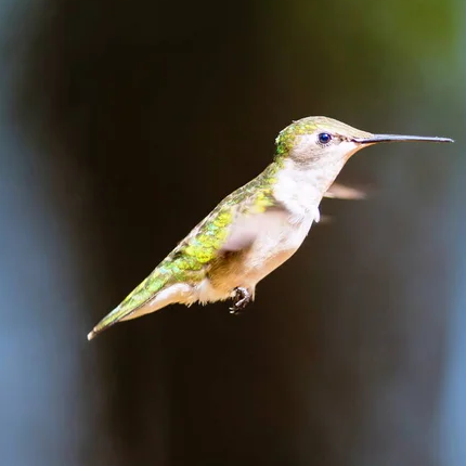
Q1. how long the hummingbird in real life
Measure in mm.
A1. 87 millimeters.

